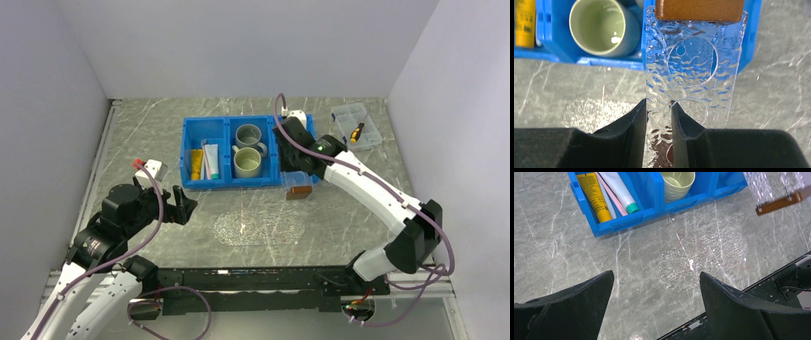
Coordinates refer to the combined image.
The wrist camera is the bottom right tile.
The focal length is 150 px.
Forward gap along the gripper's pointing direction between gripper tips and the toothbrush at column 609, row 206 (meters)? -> 0.240 m.
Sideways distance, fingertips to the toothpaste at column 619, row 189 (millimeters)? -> Left: 99 mm.
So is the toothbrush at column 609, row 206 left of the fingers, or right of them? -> Left.
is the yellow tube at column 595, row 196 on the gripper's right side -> No.
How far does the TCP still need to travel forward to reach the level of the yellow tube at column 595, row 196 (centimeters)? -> 24.1 cm.
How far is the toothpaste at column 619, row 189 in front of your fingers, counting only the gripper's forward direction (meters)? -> 0.274 m.
